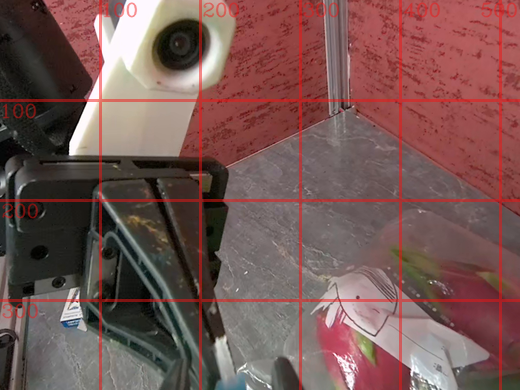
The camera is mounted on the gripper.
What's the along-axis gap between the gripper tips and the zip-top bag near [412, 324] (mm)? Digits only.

176

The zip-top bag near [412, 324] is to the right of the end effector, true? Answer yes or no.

Yes

